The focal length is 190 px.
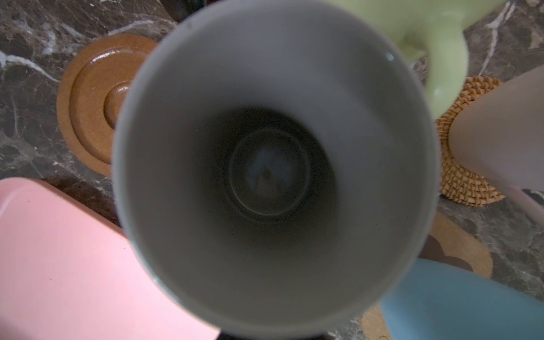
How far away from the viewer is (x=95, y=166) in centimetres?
15.3

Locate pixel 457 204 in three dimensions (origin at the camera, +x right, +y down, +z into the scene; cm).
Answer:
(16.9, 3.0, 17.3)

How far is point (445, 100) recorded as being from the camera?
0.074 meters

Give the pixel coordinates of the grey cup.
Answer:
(273,164)

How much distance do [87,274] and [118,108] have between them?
13.3cm

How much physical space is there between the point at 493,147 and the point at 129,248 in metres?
0.280

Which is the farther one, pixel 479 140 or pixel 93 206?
pixel 93 206

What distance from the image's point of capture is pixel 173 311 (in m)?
0.163

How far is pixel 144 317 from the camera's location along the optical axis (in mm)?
163

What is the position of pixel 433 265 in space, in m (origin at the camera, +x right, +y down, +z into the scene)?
(0.120, 0.067, 0.140)

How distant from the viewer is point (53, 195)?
0.159 meters

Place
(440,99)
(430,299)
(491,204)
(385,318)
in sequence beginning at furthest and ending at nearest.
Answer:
(491,204) > (385,318) > (430,299) > (440,99)

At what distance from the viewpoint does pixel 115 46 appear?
0.504 feet

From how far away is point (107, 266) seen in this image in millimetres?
162

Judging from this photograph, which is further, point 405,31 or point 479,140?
point 479,140

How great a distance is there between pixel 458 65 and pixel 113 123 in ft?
0.710

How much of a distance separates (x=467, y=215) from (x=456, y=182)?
0.108 feet

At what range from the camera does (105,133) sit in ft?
0.509
